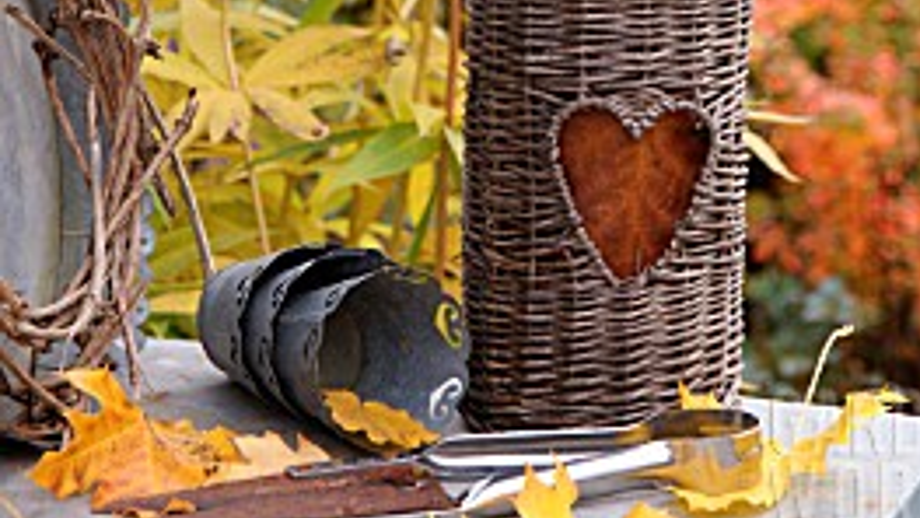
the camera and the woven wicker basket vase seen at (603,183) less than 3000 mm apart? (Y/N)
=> Y
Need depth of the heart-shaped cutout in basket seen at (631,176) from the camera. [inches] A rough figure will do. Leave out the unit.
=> 82
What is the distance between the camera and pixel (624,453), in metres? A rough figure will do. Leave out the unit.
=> 2.02
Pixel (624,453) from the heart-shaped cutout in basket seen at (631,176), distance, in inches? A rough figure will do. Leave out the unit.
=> 6
